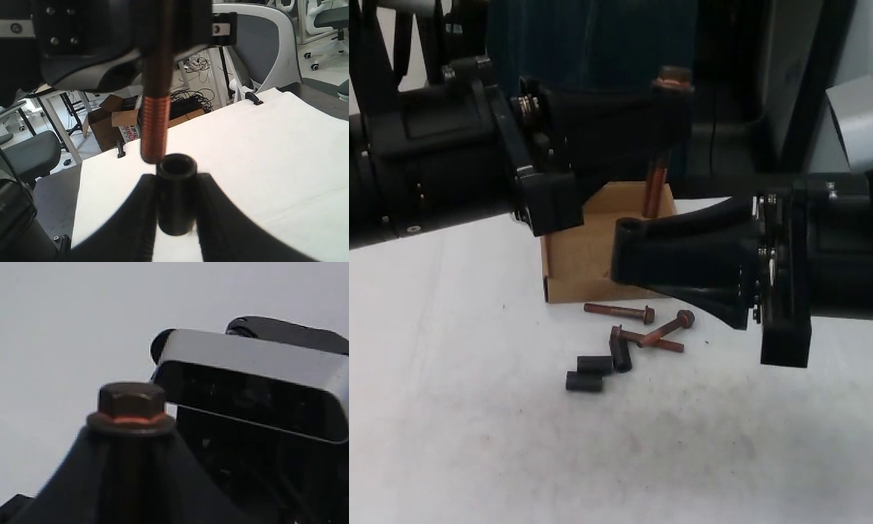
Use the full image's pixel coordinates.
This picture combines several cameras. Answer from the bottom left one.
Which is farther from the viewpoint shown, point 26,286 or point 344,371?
point 26,286

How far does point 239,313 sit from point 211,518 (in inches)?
23.79

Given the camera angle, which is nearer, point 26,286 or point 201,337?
point 201,337

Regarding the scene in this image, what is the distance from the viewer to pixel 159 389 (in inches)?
4.49

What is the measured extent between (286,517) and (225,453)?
0.035 metres

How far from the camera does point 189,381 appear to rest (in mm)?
197

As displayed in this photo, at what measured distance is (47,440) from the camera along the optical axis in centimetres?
78.2

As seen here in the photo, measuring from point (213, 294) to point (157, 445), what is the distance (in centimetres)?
58.0

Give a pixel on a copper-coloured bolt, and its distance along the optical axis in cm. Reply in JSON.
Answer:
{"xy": [129, 405], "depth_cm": 10.9}

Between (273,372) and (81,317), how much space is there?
1.841ft

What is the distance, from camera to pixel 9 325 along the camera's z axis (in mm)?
731

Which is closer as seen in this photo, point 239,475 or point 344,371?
point 344,371

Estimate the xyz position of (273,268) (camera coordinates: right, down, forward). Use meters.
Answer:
(0.125, -0.157, 0.647)

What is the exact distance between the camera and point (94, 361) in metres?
0.728

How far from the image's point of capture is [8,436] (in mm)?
755

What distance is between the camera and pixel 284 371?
7.14 inches

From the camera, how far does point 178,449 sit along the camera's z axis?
0.106 m

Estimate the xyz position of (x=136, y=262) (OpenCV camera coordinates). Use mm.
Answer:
(-50, -175, 671)
